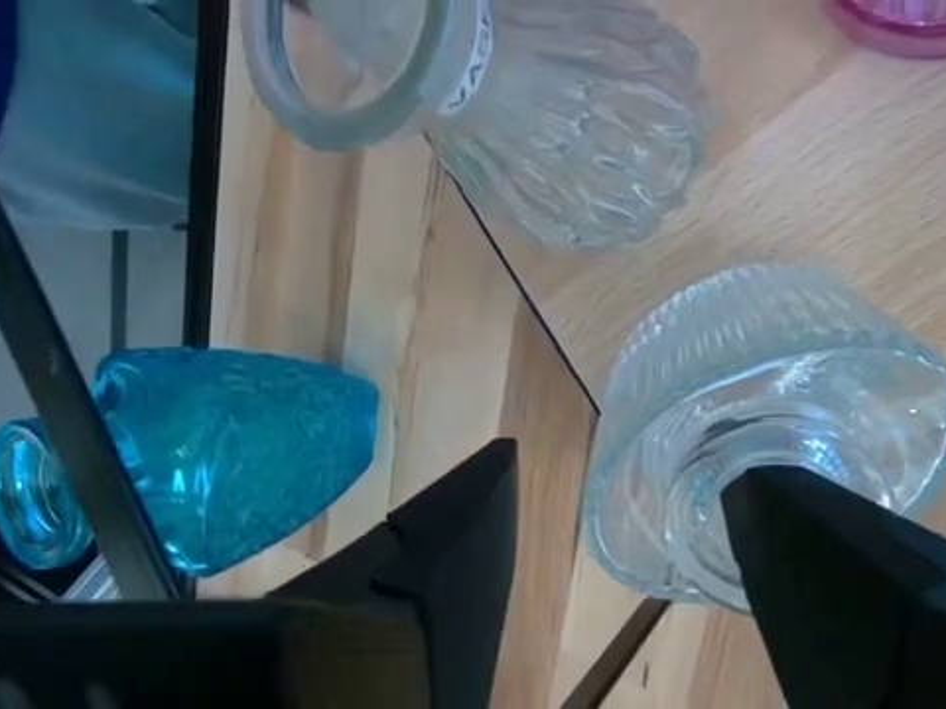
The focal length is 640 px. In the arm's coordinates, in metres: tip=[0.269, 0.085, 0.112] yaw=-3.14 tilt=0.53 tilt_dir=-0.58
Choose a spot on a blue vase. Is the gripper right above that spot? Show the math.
Blue vase: at (239, 426)
Where the gripper would land: (761, 383)
Offset right in the picture: about -0.165 m
Offset up in the picture: about -0.017 m
Picture right, in the arm's axes = (cos(yaw), sin(yaw)) = (cos(-3.14), sin(-3.14)) = (-1.000, -0.002)
Picture up, in the arm's axes = (-sin(yaw), cos(yaw)) = (0.002, -1.000)
Move = offset right * picture right + offset up * picture up = -0.165 * (-1.000, -0.002) + (-0.017) * (0.002, -1.000) = (0.165, 0.017) m
New position = tip + move = (0.269, 0.085) + (0.165, 0.017) = (0.434, 0.102) m
Distance to move = sqrt(0.165^2 + 0.017^2) = 0.166 m
Lined up (within 0.02 m)? 0.166 >= 0.02, so no
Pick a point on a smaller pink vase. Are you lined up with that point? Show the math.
Smaller pink vase: at (909, 28)
Where the gripper would land: (761, 383)
Offset right in the picture: about 0.041 m
Offset up in the picture: about 0.091 m
Picture right, in the arm's axes = (cos(yaw), sin(yaw)) = (cos(-3.14), sin(-3.14)) = (-1.000, -0.002)
Picture up, in the arm's axes = (-sin(yaw), cos(yaw)) = (0.002, -1.000)
Move = offset right * picture right + offset up * picture up = 0.041 * (-1.000, -0.002) + 0.091 * (0.002, -1.000) = (-0.041, -0.091) m
New position = tip + move = (0.269, 0.085) + (-0.041, -0.091) = (0.228, -0.006) m
Distance to move = sqrt((-0.041)^2 + (-0.091)^2) = 0.100 m
Lined up (within 0.02 m)? 0.100 >= 0.02, so no
